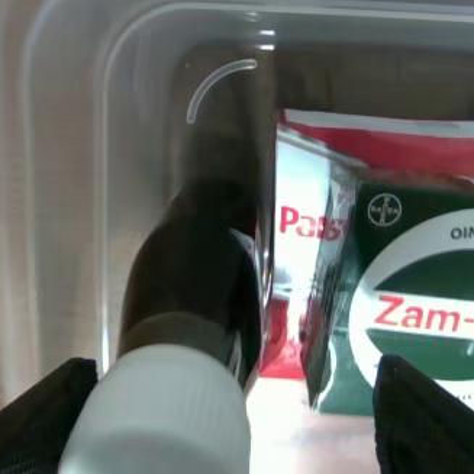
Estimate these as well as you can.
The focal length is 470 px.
Along the gripper's pointing direction, how far is the fingertip plane from the container at (370, 36)?
[a] 9.6 centimetres
[b] 5.5 centimetres
a
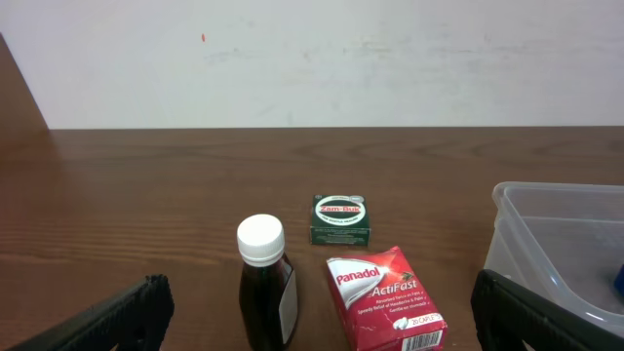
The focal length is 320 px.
Along the gripper's pointing direction, how far is the fingertip plane from the red Panadol packet?
[a] 8.8 centimetres
[b] 4.3 centimetres
a
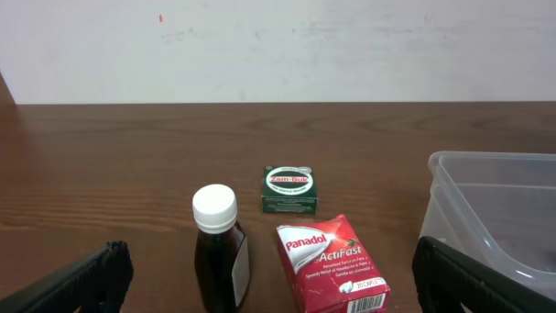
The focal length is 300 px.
Along the gripper's pointing direction, how far is the fingertip plane from the container at (492, 206)?
[a] 15.4 centimetres
[b] 3.4 centimetres
[c] 7.2 centimetres
[d] 33.1 centimetres
a
